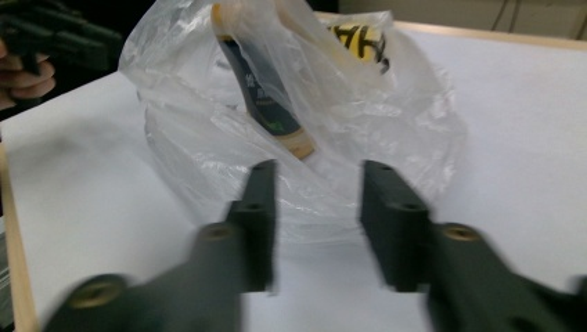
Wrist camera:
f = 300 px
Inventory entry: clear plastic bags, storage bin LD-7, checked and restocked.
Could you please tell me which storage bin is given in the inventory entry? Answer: Bin LD-7
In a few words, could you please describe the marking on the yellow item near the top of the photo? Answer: Bold black lettering
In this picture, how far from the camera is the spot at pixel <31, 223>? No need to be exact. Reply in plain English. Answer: Around 270 mm.
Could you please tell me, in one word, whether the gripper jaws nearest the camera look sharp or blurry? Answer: Blurry
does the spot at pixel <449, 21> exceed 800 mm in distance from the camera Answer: Yes.
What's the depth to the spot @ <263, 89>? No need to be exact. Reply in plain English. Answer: The depth is 208 mm.
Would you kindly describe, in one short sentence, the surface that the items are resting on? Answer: They are resting on a white tabletop with a light wood-coloured edge.
